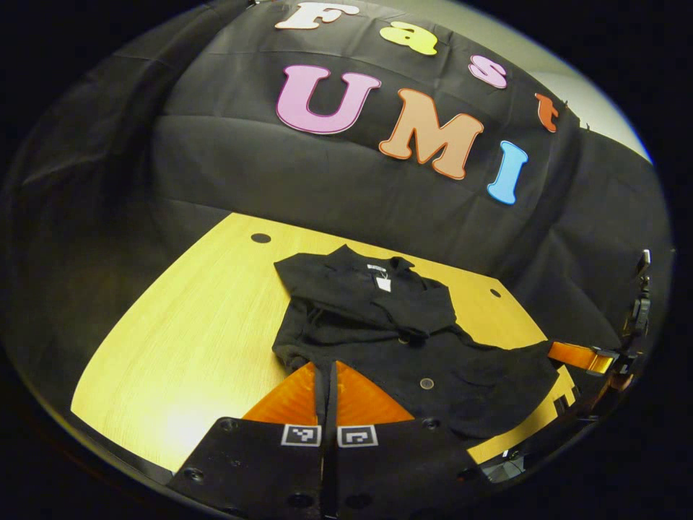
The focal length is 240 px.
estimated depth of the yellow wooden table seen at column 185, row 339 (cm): 22.9
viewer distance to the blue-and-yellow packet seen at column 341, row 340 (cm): no blue-and-yellow packet in this image
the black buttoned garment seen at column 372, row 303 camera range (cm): 36.7
